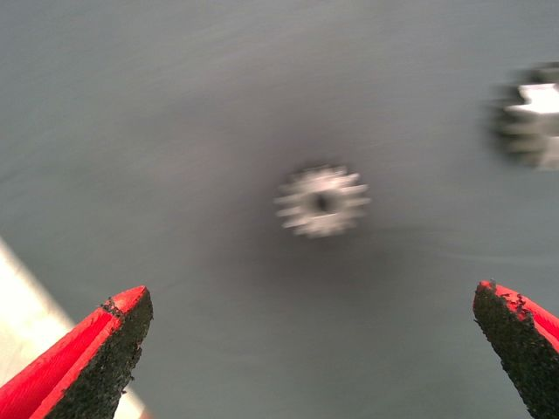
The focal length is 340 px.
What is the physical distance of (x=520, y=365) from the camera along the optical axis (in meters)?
0.079

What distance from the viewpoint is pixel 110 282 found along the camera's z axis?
241mm

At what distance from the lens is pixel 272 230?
21.8 centimetres

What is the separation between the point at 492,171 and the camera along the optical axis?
193 mm

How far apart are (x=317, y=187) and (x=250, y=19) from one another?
92 mm

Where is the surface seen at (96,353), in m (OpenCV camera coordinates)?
(-0.039, 0.031, 0.069)

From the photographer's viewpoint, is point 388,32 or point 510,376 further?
point 388,32

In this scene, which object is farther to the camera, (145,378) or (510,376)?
(145,378)

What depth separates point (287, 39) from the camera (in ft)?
0.566

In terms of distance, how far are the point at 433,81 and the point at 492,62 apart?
28mm

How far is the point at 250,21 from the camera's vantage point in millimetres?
170

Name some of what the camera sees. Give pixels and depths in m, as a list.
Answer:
- larger gear (531, 122): 0.167 m
- smaller gear (322, 201): 0.183 m

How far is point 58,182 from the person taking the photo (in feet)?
0.689

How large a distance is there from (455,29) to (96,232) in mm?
243

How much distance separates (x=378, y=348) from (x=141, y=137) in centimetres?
22.2

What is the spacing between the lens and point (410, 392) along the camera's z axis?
26.5 cm

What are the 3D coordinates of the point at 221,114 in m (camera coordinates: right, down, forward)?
(-0.036, -0.051, 0.190)
